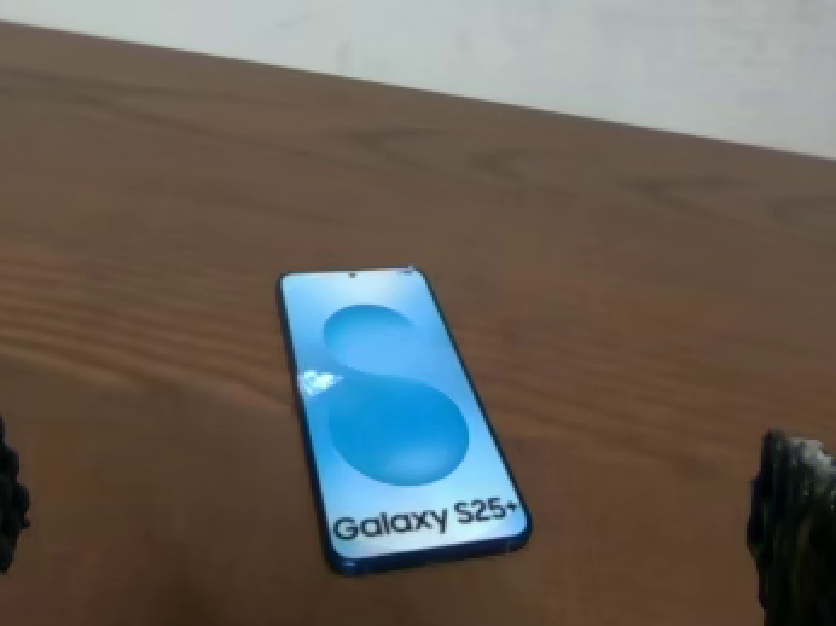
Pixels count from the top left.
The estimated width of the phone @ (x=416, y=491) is 7.4 centimetres.
